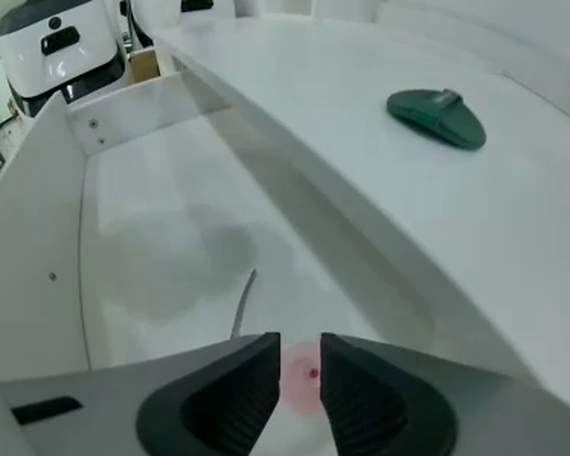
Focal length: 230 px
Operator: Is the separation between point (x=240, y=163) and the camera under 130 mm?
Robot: no
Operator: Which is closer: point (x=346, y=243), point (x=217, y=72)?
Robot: point (x=217, y=72)
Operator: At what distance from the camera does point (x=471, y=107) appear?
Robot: 128 mm
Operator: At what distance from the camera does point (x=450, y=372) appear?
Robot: 61 mm
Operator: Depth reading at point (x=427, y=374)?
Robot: 63 mm
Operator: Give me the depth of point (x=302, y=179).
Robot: 262 mm
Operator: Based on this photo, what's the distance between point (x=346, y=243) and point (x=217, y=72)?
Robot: 179 mm
